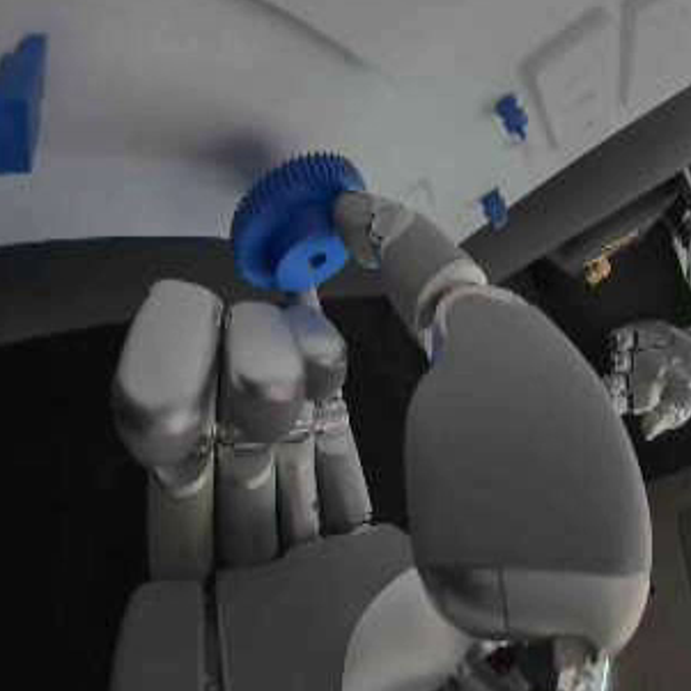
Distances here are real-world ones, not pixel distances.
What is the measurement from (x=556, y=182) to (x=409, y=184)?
0.704ft

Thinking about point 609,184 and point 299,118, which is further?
point 609,184

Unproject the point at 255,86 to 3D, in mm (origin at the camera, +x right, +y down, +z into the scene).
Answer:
(-34, -76, 96)

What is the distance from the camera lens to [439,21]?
0.281ft

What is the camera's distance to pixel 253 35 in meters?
0.079

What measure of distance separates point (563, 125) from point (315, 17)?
185 millimetres

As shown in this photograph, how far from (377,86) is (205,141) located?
2.91 inches

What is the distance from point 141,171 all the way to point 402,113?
0.120 metres

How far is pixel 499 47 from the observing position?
104mm

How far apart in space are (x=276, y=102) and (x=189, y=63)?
37 millimetres

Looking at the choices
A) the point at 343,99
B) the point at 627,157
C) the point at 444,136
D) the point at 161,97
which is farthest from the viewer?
the point at 627,157

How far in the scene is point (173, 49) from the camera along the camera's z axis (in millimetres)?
71

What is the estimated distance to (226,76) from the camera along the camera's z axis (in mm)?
88

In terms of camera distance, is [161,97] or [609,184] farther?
[609,184]

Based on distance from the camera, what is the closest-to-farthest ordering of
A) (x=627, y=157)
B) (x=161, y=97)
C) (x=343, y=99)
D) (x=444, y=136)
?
(x=161, y=97) < (x=343, y=99) < (x=444, y=136) < (x=627, y=157)

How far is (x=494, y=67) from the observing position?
0.380 ft

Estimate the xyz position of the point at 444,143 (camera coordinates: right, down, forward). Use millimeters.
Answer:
(57, -97, 162)

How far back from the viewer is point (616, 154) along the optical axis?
243mm

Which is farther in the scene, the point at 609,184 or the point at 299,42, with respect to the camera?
the point at 609,184

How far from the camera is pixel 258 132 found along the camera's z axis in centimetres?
11.6

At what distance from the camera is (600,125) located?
0.548 ft

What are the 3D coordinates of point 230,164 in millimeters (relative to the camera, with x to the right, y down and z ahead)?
(-52, -65, 125)

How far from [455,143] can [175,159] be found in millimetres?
153
